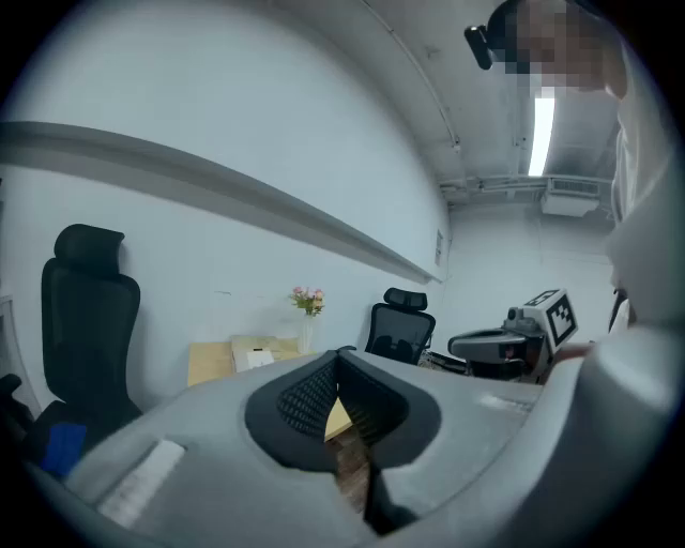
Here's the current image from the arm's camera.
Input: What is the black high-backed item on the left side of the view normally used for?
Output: It is an office chair, normally used for sitting on.
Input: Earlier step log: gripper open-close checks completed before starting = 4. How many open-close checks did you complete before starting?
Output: I completed 4 open-close checks before starting.
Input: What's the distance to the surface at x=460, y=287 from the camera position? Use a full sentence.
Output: From where the picture was taken, the surface at x=460, y=287 is about 9.2 ft away.
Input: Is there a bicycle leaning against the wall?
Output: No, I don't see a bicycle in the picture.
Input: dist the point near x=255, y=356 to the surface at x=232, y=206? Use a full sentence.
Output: Measured in 3D, the distance from the point near x=255, y=356 to the surface at x=232, y=206 is 2.2 ft.
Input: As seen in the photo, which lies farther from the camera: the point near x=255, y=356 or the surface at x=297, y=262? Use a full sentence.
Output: Of the pair the point near x=255, y=356 and the surface at x=297, y=262, the one farther out is the surface at x=297, y=262.
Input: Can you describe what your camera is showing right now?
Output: A fisheye view past a grey gripper with black textured fingers shows a white-walled room with black office chairs, a vase of flowers, and a person on the right near a device with a black-and-white marker.
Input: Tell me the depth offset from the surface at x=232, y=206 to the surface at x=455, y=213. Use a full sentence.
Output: Behind the surface at x=232, y=206, at a greater camera distance, sits the surface at x=455, y=213, by 7.8 ft.
